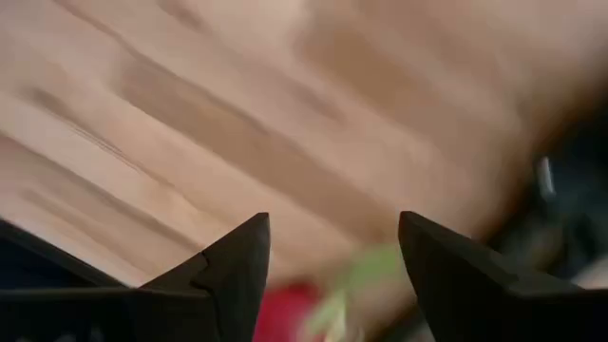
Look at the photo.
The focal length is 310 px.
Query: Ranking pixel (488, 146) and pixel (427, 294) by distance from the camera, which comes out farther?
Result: pixel (488, 146)
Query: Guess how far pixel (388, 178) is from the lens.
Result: 232 mm
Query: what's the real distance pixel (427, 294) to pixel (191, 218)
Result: 234 mm
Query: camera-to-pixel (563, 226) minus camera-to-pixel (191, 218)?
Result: -63 mm
